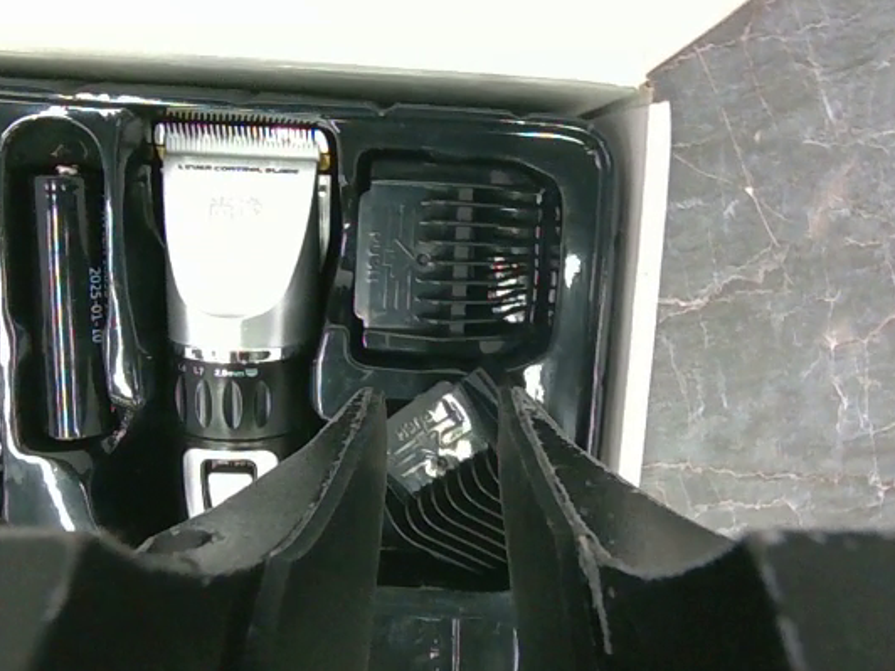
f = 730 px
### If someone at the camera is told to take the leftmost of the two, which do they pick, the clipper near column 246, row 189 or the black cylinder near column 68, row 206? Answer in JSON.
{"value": "the black cylinder"}

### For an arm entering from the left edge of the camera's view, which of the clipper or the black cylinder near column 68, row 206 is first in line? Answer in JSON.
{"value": "the black cylinder"}

